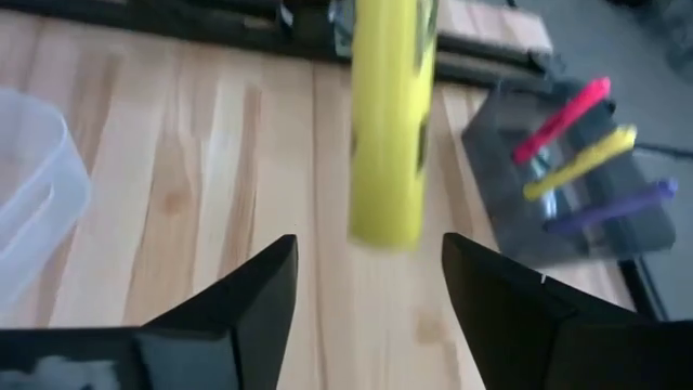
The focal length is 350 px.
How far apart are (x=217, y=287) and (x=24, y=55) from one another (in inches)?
14.77

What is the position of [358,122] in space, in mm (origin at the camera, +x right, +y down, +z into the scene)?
(3, -15, 76)

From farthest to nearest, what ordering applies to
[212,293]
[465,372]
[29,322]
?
[465,372] → [29,322] → [212,293]

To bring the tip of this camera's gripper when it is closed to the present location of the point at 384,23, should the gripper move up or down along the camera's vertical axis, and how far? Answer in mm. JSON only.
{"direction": "up", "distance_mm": 50}

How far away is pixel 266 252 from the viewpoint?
90 millimetres

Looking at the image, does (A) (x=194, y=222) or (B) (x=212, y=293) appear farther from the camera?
(A) (x=194, y=222)

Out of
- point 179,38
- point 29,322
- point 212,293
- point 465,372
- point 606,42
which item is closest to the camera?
point 212,293

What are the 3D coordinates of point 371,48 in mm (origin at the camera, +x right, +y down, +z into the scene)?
(5, -28, 69)

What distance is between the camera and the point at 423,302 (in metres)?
0.314

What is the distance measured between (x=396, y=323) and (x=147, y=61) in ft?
1.111

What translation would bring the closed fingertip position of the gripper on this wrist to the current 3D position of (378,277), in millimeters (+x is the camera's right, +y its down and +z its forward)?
(20, 57, 203)

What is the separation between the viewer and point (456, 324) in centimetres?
31.5

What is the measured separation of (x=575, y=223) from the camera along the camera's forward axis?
1.182 feet

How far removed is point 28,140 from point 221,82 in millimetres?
164

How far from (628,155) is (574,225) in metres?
0.089

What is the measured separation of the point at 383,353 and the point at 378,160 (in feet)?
0.833

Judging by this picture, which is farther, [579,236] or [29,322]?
[579,236]

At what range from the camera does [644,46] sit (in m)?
2.496

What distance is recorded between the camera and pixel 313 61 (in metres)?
0.399

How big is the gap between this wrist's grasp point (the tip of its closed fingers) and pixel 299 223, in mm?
211

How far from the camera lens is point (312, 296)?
290 mm

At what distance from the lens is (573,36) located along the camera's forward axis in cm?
228.4

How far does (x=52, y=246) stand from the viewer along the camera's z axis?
0.249 m

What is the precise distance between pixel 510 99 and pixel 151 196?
14.82 inches

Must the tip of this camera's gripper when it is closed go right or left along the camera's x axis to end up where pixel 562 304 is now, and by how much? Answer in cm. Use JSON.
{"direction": "right", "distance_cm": 2.9}

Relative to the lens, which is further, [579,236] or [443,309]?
[579,236]

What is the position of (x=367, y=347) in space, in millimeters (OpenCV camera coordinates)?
(19, 125, 285)
